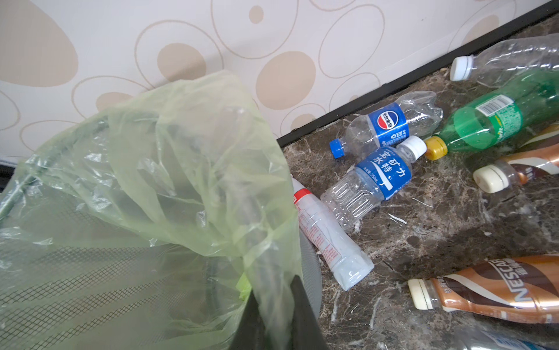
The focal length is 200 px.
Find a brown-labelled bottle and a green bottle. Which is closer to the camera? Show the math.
Brown-labelled bottle: at (505, 288), depth ≈ 20.4 cm
Green bottle: at (470, 120), depth ≈ 26.2 cm
Compare the depths: 20.4 < 26.2
Closer to the camera: brown-labelled bottle
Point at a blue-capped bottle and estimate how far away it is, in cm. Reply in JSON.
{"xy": [410, 117], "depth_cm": 29.1}
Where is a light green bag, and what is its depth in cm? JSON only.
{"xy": [113, 194], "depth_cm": 17.3}
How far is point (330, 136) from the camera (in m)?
0.377
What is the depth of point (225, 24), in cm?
23.1
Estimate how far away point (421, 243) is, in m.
0.282
